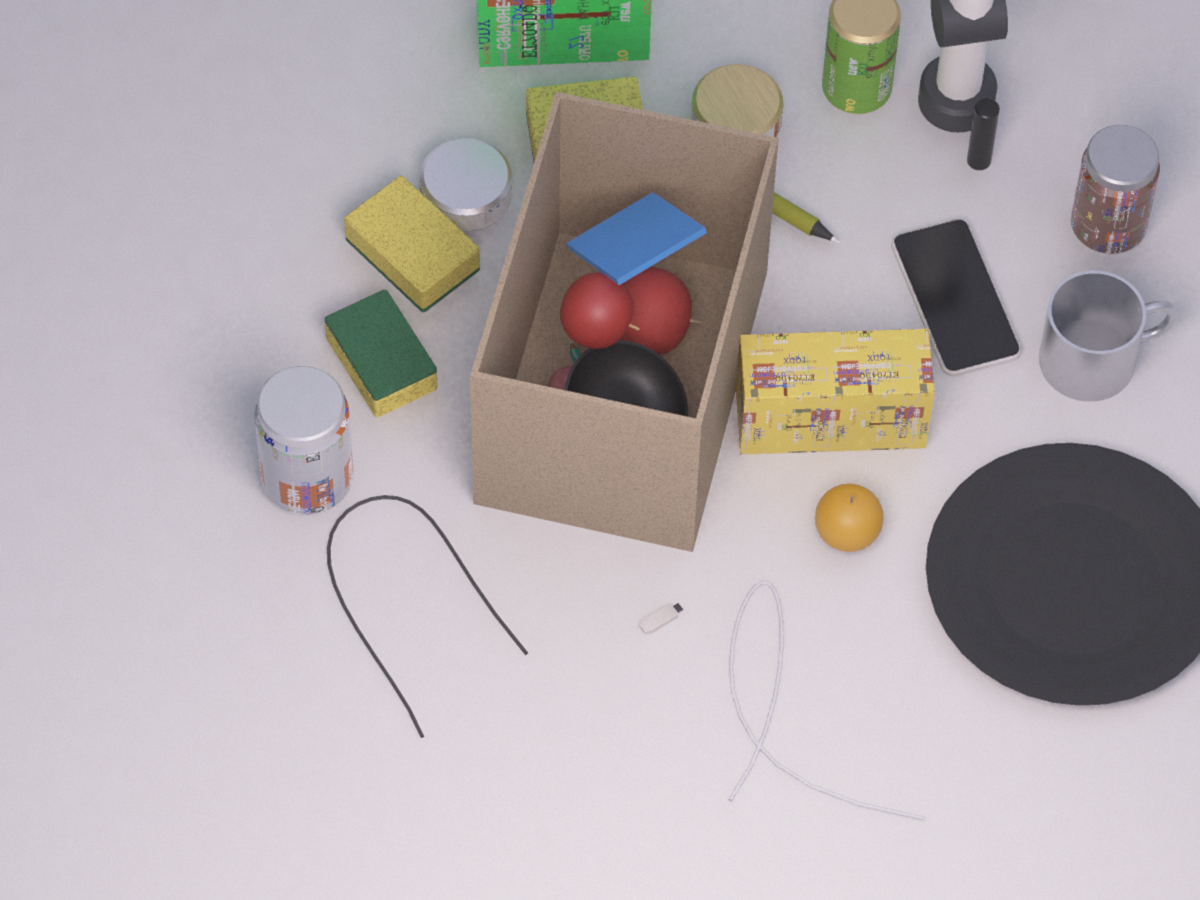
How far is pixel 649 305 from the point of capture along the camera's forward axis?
3903mm

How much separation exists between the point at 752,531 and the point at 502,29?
0.550 meters

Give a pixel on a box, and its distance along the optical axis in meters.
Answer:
(834,391), 3.838 meters

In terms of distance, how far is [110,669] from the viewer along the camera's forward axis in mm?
3803

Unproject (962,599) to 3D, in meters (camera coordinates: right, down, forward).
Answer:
(0.317, 0.131, 3.836)

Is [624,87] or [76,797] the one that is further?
[624,87]

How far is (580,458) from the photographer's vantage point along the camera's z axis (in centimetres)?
377.5

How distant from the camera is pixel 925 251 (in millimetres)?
4020

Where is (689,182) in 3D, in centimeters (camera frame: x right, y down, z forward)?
(8.0, -23.8, 390.8)

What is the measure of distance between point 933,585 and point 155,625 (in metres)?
0.680

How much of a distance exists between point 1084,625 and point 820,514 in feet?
0.819

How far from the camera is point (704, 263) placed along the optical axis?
401.6cm

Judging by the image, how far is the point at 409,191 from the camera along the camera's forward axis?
401.1cm

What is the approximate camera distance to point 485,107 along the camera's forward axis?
4104mm

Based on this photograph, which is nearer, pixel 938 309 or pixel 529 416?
pixel 529 416

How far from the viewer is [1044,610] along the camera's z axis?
151.15 inches

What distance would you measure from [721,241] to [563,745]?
20.02 inches
